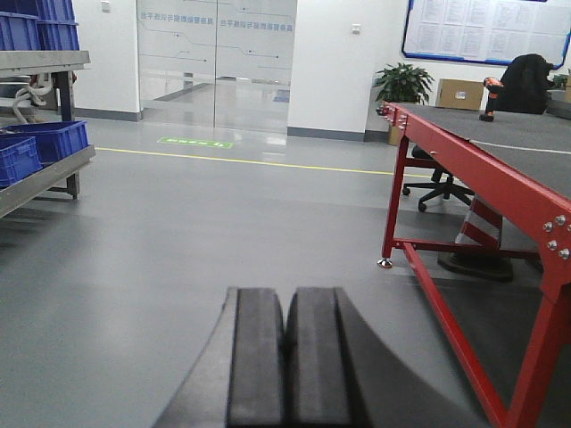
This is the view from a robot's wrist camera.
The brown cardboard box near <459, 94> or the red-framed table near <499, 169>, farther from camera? The brown cardboard box is more distant.
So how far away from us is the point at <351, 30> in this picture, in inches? 189.9 inches from the camera.
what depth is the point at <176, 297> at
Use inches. 69.7 inches.
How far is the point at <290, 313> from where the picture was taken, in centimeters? Looks like 10.6 centimeters.
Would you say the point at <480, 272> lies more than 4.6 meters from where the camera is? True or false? false
